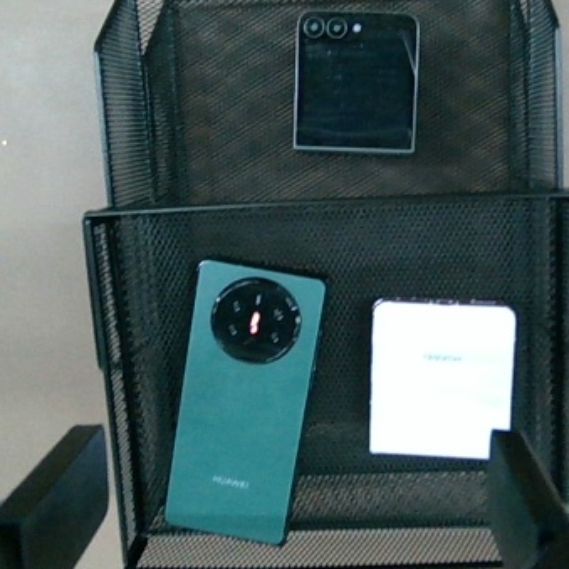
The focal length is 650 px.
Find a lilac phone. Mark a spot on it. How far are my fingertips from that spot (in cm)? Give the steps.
Where the fingertips would meet: at (303, 445), depth ≈ 16.4 cm
Lilac phone: at (442, 380), depth ≈ 34.1 cm
Forward = object depth − fingertip depth = 34.1 − 16.4 = 17.7 cm
Right of the fingertips ≈ 6.1 cm
Down from the fingertips ≈ 3.0 cm
Total distance = √(forward² + right² + down²) = √(17.7² + 6.1² + 3.0²) = 19.0 cm
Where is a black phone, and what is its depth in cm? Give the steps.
Pixel: (356, 81)
Opposite edges: (354, 150), (357, 14)
Span in the image = √((357 − 354)² + (150 − 14)²) = 136 px
Real span ≈ 7.9 cm
Distance = focal length × real span / span in the image = 650 × 7.9 / 136 = 37.8 cm
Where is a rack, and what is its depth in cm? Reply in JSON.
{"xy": [141, 74], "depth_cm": 40.0}
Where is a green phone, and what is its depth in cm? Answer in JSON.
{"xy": [245, 425], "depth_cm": 35.6}
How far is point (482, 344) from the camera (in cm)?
33.7
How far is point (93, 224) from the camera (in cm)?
33.2
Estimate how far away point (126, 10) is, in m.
0.378
